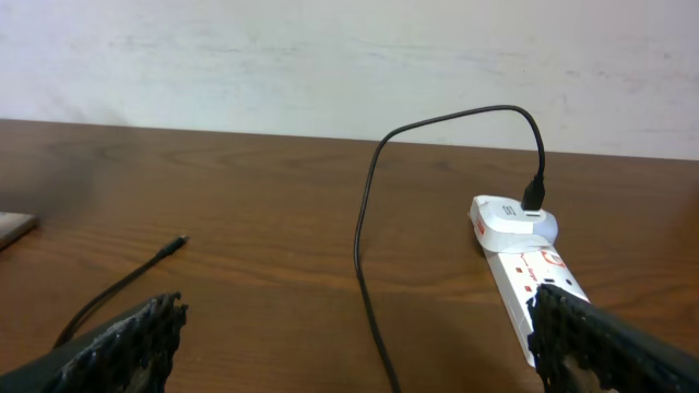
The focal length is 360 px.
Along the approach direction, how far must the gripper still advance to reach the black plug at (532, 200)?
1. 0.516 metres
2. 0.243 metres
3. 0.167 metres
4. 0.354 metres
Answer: 2. 0.243 metres
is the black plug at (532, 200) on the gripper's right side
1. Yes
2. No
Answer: 1. Yes
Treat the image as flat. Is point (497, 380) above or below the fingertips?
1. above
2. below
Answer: 2. below
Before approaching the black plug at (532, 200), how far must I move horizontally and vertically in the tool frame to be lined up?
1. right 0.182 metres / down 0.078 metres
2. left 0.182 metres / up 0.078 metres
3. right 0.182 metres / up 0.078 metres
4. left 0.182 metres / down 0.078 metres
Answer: 1. right 0.182 metres / down 0.078 metres
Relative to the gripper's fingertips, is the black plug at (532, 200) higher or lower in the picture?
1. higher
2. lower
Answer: 1. higher
